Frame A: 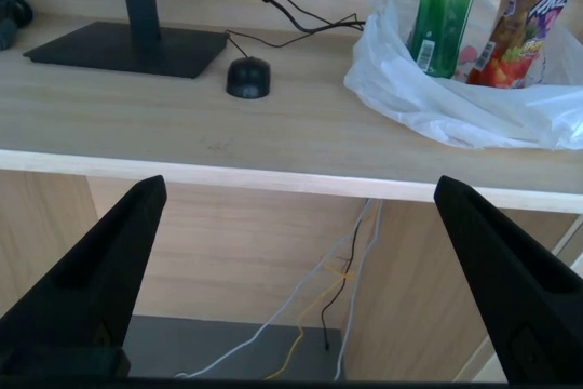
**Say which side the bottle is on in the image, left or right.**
Right.

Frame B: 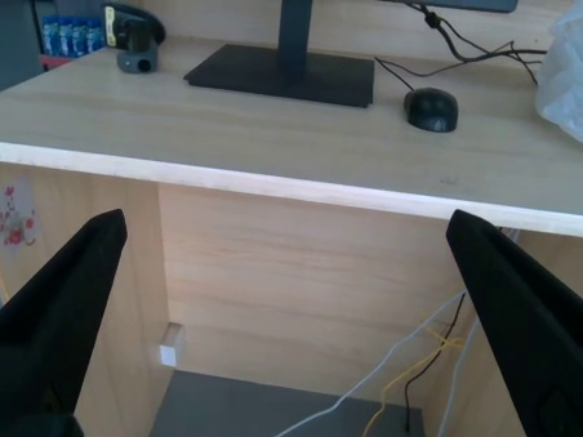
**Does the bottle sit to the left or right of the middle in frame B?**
Left.

